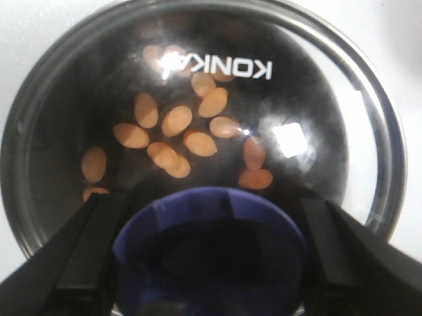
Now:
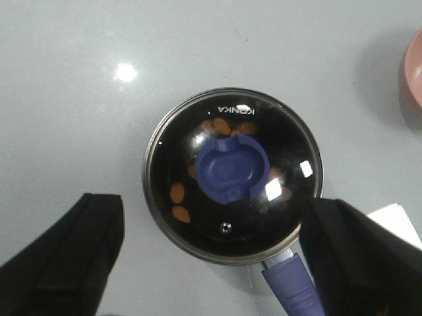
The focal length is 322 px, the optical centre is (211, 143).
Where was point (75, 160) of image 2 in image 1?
out of view
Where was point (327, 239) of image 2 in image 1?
on the gripper
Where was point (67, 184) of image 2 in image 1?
out of view
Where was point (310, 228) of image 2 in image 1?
on the gripper
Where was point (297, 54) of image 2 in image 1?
out of view
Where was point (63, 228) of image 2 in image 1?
on the gripper
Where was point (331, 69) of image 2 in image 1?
out of view
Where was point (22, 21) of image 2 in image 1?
out of view
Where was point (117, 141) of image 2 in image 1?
out of view
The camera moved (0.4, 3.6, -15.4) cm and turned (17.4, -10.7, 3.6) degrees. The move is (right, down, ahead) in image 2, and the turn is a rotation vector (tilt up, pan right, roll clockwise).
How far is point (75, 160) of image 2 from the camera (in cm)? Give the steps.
In image 1: out of view, so can't triangulate
Depth by eye ≈ 40.9 cm
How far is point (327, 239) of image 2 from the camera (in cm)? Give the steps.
In image 1: it moves with the camera, so can't triangulate
Depth by eye ≈ 9.4 cm
